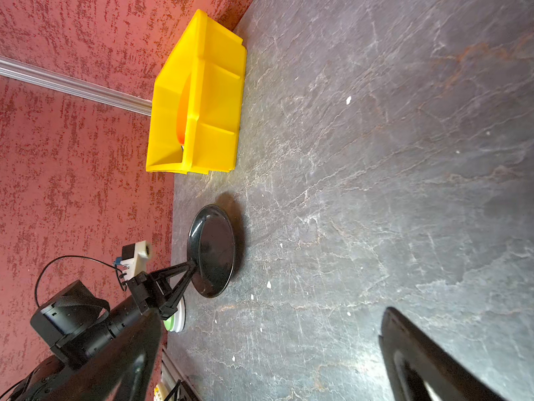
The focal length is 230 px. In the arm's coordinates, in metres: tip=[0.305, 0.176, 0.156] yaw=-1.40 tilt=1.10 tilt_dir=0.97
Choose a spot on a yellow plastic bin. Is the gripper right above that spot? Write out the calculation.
Yellow plastic bin: pixel (196, 106)
Where the gripper would land: (414, 286)
Gap right in the image ~ -0.239 m
Gap up in the image ~ 0.228 m
Image right, in the arm's axes = (cos(yaw), sin(yaw)) = (cos(-1.40), sin(-1.40)) = (0.170, -0.985)
Image up, in the arm's axes = (-sin(yaw), cos(yaw)) = (0.985, 0.170)
Move = gap right * image right + gap up * image up = -0.239 * (0.170, -0.985) + 0.228 * (0.985, 0.170) = (0.184, 0.274) m
Target = tip + move = (0.305, 0.176) + (0.184, 0.274) = (0.489, 0.450) m
Length of the move = sqrt(0.184**2 + 0.274**2) = 0.330 m
Lined up (within 0.02 m)? 0.330 >= 0.02, so no
